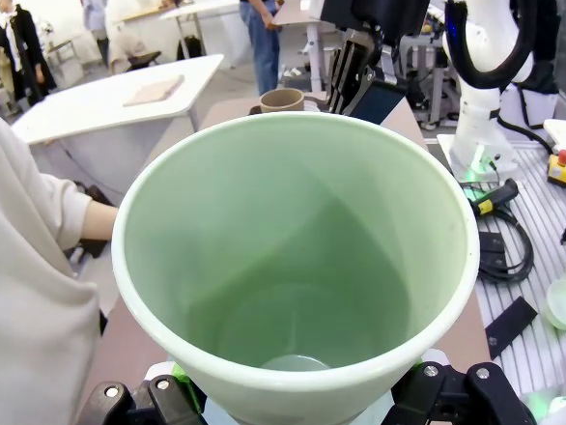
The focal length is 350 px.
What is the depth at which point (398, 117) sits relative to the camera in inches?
34.89

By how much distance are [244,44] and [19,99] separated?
2696 mm

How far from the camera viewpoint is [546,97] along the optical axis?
1.824 metres

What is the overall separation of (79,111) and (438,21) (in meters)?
2.251

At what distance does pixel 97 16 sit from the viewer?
4.007m

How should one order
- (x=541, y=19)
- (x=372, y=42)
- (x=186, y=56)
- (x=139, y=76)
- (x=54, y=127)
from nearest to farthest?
(x=372, y=42) < (x=54, y=127) < (x=139, y=76) < (x=541, y=19) < (x=186, y=56)

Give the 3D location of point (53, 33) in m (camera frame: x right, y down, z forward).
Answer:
(-3.606, -2.840, 4.201)

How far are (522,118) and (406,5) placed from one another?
245.1 cm

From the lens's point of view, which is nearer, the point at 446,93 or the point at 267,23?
the point at 267,23

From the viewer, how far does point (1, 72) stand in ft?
8.971

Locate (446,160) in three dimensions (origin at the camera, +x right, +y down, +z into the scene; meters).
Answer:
(0.478, -0.150, 0.947)

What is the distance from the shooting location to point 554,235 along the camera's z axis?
704mm

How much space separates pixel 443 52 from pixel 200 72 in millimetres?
1626

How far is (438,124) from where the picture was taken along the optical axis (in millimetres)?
2537

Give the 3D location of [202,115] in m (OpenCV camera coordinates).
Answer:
(-0.724, -0.875, 3.035)

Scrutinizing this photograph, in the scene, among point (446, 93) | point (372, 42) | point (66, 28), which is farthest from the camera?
point (66, 28)

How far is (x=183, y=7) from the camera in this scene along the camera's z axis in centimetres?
328.2

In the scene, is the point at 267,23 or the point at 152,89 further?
the point at 267,23

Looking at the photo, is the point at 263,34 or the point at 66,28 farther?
the point at 66,28

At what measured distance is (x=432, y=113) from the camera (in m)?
2.453

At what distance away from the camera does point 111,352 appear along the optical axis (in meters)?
0.481

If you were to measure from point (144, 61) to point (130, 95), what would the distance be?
8.360 feet

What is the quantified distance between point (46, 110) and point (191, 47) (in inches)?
102.37
